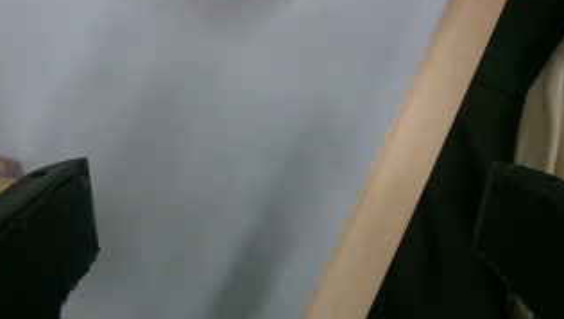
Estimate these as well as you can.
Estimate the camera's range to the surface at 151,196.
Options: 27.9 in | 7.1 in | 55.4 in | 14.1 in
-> 7.1 in
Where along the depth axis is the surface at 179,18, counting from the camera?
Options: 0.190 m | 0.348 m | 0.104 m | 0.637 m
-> 0.190 m
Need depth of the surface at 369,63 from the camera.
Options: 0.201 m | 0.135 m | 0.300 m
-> 0.201 m
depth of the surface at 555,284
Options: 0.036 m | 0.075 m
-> 0.075 m
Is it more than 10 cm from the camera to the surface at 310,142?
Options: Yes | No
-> Yes
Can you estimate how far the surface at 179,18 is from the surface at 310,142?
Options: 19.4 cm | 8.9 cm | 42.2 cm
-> 8.9 cm
